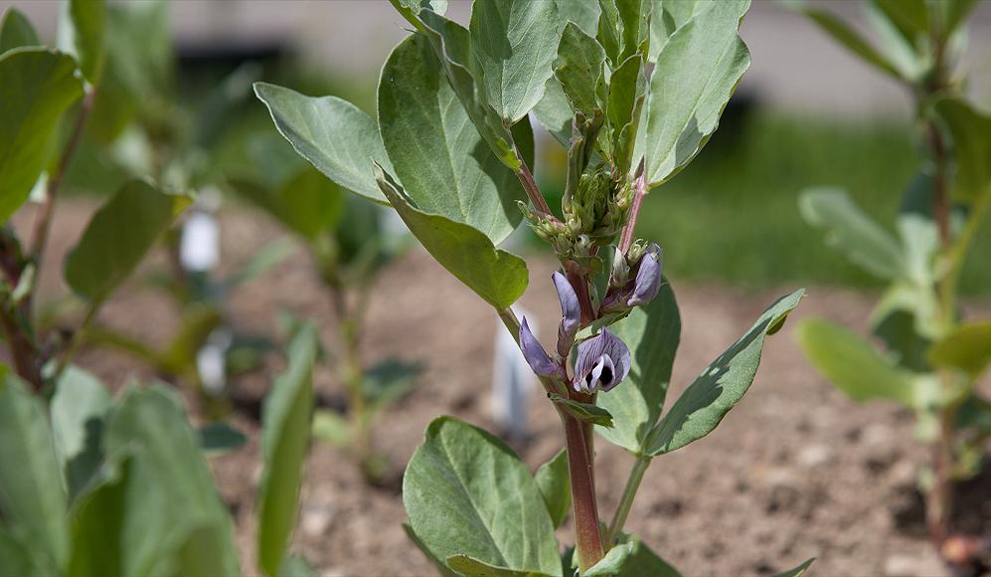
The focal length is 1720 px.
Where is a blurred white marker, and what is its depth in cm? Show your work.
Position in the image: (511, 381)
Endpoints: (510, 435), (514, 307)
Apparent span = sqrt((514 - 510)**2 + (435 - 307)**2) = 128 px
Real span ~ 7.4 cm
Depth = focal length * real span / apparent span = 1720 * 7.4 / 128 = 99.4 cm
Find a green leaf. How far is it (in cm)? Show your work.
Position in the image: (442, 145)
Endpoints: (389, 58), (500, 241)
Apparent span = sqrt((500 - 389)**2 + (241 - 58)**2) = 214 px
Real span ~ 6.9 cm
Depth = focal length * real span / apparent span = 1720 * 6.9 / 214 = 55.5 cm
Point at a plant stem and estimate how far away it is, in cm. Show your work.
Position in the image: (627, 498)
Endpoints: (607, 545), (644, 456)
Apparent span = sqrt((644 - 607)**2 + (545 - 456)**2) = 96 px
Real span ~ 3.2 cm
Depth = focal length * real span / apparent span = 1720 * 3.2 / 96 = 57.3 cm
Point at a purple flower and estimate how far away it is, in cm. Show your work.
Position in the image: (567, 313)
Endpoints: (563, 275), (567, 357)
Apparent span = sqrt((567 - 563)**2 + (357 - 275)**2) = 82 px
Real span ~ 2.5 cm
Depth = focal length * real span / apparent span = 1720 * 2.5 / 82 = 52.4 cm
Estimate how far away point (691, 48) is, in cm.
54.0
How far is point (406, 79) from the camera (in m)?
0.545
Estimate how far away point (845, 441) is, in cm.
97.2
